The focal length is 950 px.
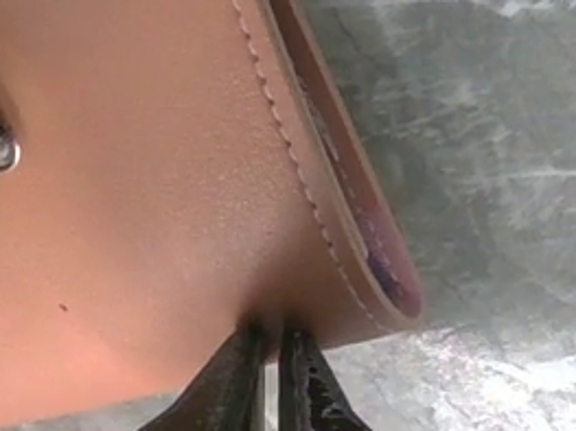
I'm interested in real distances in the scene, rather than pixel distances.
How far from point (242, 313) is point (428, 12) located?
0.052m

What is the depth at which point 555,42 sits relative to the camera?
128 millimetres

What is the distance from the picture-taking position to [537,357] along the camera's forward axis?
148 millimetres

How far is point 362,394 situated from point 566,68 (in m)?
0.065

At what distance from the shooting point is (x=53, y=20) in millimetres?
135

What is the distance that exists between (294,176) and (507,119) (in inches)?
1.24

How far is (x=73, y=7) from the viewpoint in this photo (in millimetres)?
134

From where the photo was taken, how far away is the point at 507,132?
135mm

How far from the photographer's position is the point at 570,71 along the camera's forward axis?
0.423 feet

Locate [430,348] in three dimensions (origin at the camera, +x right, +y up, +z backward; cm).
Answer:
(2.3, -2.2, -15.3)

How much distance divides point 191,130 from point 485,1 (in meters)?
0.044

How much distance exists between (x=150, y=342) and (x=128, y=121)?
36 millimetres

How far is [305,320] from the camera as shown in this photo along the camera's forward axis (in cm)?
13.9

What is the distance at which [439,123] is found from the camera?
0.453 ft

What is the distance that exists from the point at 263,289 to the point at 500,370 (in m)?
0.042

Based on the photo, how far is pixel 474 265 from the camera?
145 mm

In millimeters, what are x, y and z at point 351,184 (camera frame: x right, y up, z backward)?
(10, 5, -142)

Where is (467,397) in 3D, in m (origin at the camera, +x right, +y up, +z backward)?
(0.030, -0.030, -0.155)
